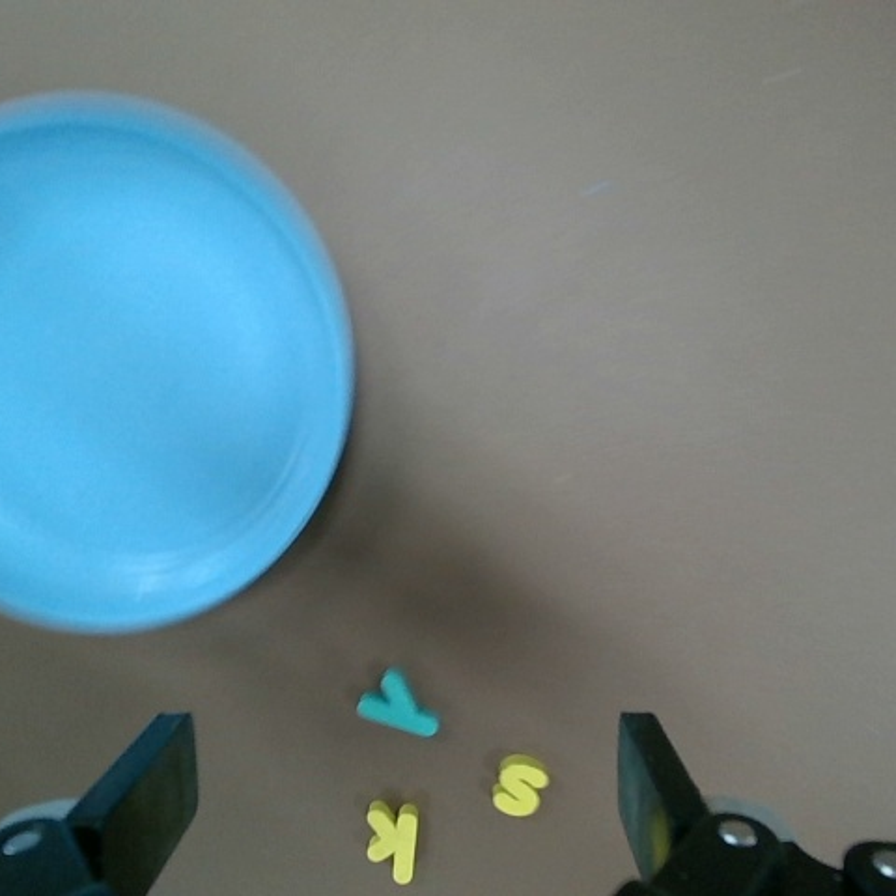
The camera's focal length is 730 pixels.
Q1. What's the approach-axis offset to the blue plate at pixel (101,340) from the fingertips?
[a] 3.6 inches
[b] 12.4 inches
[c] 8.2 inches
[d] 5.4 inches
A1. [d]

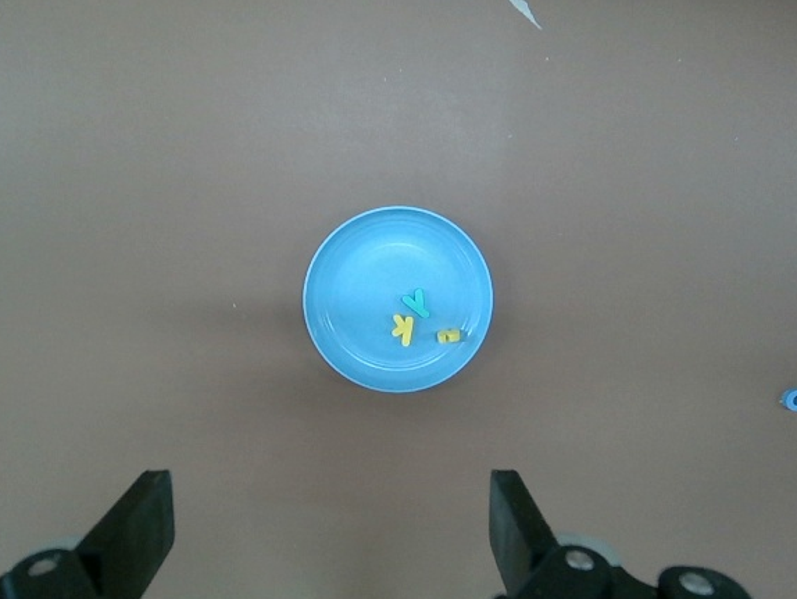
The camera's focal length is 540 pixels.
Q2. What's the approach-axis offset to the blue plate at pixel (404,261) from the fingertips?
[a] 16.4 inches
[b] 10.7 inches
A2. [a]

